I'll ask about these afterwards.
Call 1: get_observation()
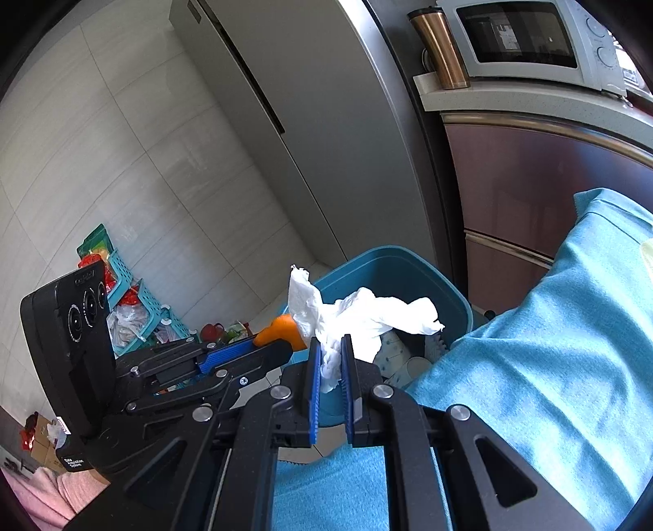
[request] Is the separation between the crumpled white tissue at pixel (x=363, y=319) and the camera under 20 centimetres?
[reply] yes
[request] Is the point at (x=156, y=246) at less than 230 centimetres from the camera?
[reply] yes
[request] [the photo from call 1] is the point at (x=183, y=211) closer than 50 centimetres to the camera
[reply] no
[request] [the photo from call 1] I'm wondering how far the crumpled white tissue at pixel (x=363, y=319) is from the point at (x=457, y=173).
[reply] roughly 53.4 centimetres
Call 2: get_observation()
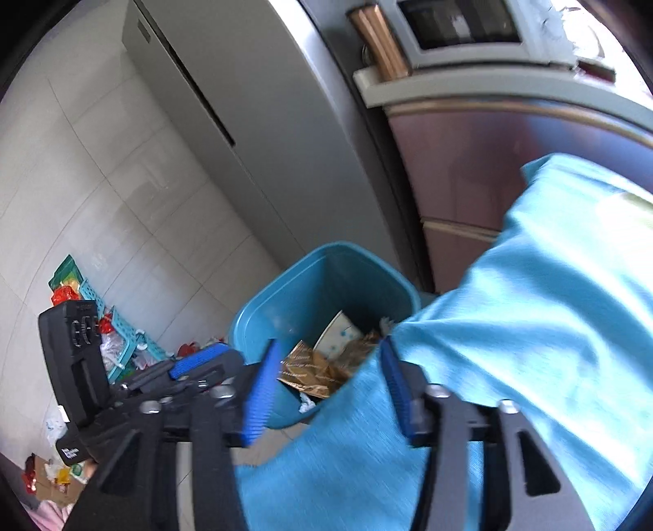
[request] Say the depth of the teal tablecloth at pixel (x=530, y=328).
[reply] roughly 10.2 centimetres
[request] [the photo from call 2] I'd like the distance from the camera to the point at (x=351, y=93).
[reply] roughly 43.6 centimetres
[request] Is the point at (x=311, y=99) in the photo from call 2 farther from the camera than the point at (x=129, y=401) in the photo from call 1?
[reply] yes
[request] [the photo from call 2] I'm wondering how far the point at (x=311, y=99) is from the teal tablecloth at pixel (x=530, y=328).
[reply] roughly 53.9 centimetres
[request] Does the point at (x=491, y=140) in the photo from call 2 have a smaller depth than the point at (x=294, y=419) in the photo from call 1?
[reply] no
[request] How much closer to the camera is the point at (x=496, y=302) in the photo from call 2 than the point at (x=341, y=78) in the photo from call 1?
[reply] 28.9 centimetres
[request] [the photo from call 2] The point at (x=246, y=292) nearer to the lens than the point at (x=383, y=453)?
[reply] no
